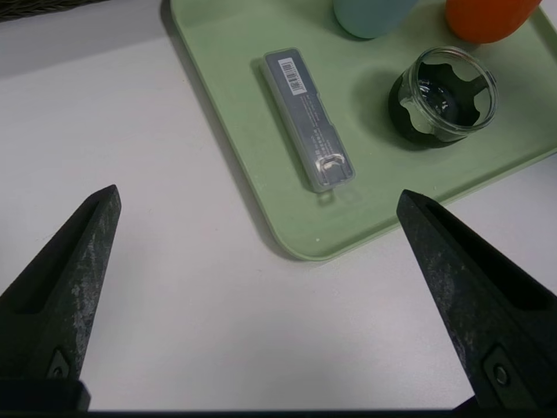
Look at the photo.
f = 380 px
Question: What is the real-world size of the case at its longest?
Answer: I'd put the case at 124 mm.

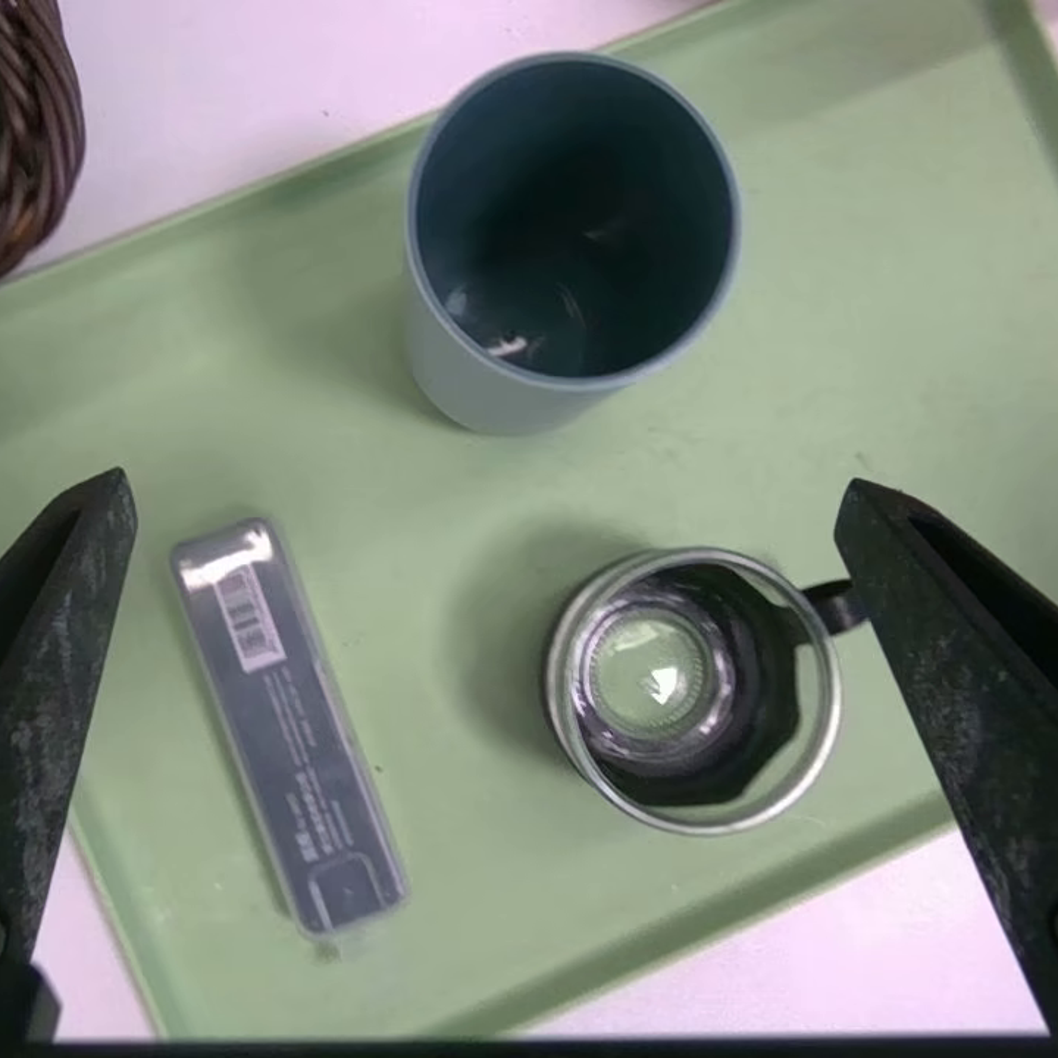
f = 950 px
Question: What is the real-world size of the slim dark grey case at its longest?
Answer: I'd put the slim dark grey case at 122 mm.

